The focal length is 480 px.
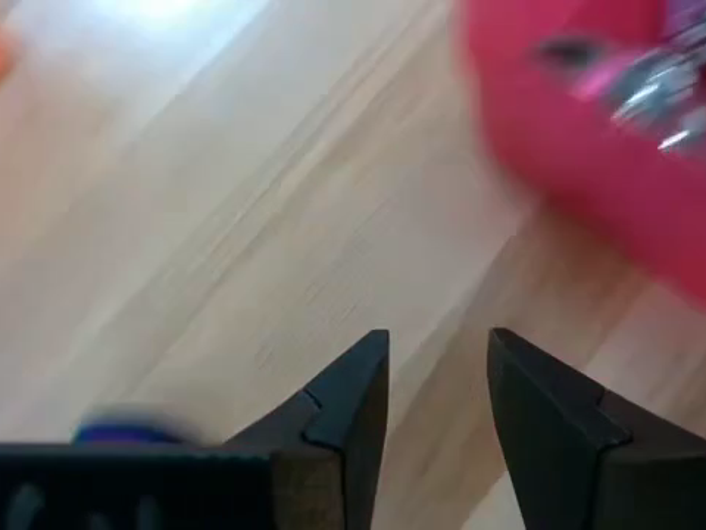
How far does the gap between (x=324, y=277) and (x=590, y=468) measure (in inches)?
4.61

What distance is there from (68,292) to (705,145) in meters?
0.228

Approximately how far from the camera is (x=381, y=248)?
165 millimetres

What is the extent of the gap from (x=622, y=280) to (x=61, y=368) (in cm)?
19.3

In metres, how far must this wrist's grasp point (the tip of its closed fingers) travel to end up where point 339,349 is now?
0.058

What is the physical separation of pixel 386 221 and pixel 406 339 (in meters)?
0.042

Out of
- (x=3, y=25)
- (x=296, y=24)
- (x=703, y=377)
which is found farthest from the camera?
(x=3, y=25)

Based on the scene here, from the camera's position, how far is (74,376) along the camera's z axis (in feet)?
0.567

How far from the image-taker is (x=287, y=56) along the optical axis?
19.1 cm

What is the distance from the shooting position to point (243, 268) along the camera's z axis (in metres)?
0.172

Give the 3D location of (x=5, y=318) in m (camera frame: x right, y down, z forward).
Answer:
(-0.124, 0.019, 0.183)

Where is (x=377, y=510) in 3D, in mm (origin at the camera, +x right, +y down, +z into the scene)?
(8, 75, 145)

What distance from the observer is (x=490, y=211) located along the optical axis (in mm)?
162

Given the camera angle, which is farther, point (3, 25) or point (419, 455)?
point (3, 25)

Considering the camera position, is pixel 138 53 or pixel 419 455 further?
pixel 138 53

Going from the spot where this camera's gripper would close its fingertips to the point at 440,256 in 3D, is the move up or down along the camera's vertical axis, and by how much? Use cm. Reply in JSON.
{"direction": "up", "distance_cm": 2.3}

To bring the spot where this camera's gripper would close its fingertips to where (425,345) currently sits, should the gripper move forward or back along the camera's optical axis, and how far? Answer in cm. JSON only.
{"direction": "forward", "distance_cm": 4.7}

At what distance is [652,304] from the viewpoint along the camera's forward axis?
145 mm

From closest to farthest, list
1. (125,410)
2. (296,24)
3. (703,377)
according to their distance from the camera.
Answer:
(703,377) → (125,410) → (296,24)

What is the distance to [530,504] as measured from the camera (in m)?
0.078

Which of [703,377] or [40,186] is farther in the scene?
[40,186]

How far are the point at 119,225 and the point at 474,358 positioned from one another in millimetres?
136

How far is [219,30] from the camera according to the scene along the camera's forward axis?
20.0 cm

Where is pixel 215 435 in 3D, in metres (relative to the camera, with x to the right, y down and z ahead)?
(-0.044, 0.055, 0.160)

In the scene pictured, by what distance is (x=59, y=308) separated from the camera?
0.591 ft

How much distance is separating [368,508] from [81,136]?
0.605 ft

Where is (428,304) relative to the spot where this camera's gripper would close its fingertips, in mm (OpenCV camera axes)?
(4, -7, 50)
